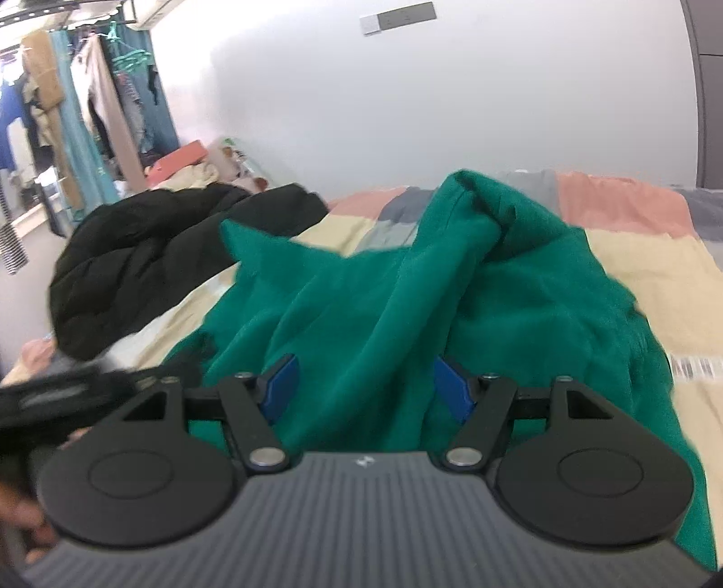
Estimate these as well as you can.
Compute the norm of the vector from the spot at pixel (410,85) to the black puffy jacket located at (149,253). 127 cm.
I need to know which of the spot at pixel (235,131) and the black puffy jacket located at (149,253) is farther from the camera. The spot at pixel (235,131).
Depth to the spot at pixel (410,85), please. 130 cm.
Depth estimate for the spot at pixel (614,236), please. 34 cm.
How far from the camera would you say the spot at pixel (544,27) is? 93 cm.
How far off is the spot at pixel (135,83) from whoever took this picture? 114 cm.
I'd like the distance from the camera to the spot at pixel (348,185). 166 cm.
